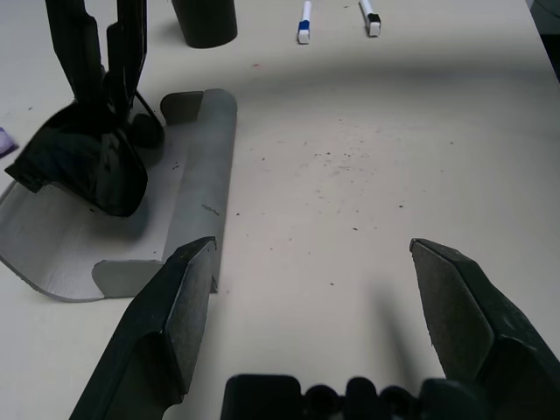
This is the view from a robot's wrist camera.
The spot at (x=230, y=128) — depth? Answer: ~23.2cm.
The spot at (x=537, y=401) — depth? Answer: ~6.5cm.
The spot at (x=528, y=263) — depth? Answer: ~15.5cm.
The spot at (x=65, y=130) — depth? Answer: ~15.0cm.
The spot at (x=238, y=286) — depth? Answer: ~16.4cm.
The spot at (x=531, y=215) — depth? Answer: ~17.3cm.
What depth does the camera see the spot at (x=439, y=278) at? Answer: ~9.9cm.
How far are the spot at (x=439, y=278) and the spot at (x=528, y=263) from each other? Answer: ~8.8cm.
